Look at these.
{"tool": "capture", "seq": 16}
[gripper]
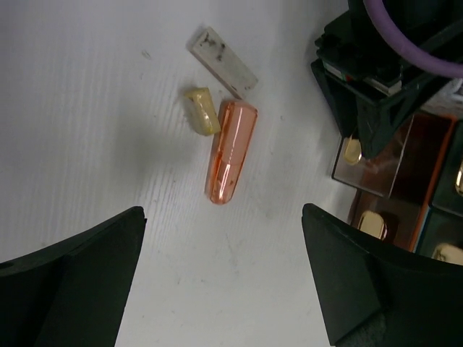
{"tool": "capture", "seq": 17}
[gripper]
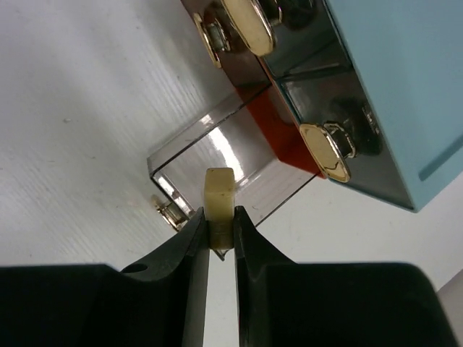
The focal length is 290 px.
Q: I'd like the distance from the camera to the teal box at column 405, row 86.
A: 0.123 metres
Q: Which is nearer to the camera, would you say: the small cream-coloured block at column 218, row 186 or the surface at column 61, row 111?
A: the small cream-coloured block at column 218, row 186
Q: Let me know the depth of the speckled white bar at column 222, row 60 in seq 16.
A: 0.207 metres
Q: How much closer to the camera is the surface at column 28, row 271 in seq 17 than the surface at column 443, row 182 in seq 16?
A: 0.210 metres
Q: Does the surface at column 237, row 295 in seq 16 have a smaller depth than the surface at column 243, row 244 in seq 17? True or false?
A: false
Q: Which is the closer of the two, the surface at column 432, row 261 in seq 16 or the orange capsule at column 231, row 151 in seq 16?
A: the surface at column 432, row 261 in seq 16
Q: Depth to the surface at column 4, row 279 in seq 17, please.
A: 0.033 metres
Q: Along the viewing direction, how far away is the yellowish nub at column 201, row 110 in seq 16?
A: 0.200 metres
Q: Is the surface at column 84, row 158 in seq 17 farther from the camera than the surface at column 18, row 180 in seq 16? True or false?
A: true
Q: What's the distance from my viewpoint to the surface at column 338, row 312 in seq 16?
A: 0.099 metres
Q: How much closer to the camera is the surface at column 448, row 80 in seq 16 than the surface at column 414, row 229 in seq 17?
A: 0.171 metres
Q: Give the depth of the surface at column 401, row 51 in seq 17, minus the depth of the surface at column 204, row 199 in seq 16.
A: -0.125 metres
